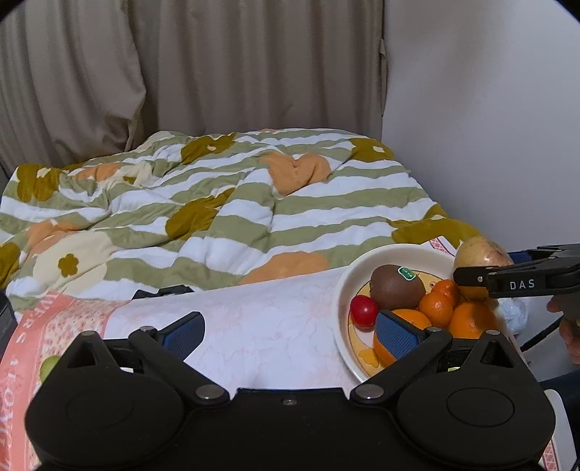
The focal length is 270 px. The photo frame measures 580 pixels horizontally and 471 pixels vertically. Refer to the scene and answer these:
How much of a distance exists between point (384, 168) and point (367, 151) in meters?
0.13

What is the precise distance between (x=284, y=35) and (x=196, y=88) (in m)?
0.47

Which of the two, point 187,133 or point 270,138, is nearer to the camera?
point 270,138

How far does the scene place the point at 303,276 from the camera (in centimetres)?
35.0

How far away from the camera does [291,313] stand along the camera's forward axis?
0.917 ft

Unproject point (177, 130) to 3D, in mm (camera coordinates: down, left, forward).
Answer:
(-593, 543, 1132)

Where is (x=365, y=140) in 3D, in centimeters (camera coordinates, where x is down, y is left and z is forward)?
(-46.7, -31.5, 102.5)

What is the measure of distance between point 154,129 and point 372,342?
4.265ft

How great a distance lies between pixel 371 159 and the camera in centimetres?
89.9

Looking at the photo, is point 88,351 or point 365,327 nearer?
point 88,351

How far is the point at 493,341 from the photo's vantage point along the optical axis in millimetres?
77

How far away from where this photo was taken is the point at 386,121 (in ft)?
3.67

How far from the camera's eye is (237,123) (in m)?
1.20

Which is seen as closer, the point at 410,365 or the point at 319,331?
the point at 410,365

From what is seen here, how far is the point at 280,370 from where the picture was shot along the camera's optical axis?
0.770ft

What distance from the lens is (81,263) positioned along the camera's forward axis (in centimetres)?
54.7

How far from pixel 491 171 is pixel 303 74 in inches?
35.97

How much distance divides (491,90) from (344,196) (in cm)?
57.6

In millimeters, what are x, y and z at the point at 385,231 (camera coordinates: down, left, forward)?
(-47, -207, 560)

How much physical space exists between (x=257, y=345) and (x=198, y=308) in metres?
0.08

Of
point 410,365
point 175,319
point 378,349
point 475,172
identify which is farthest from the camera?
point 475,172

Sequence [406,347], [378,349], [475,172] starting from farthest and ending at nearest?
[475,172], [378,349], [406,347]

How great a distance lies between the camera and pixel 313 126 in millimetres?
1286
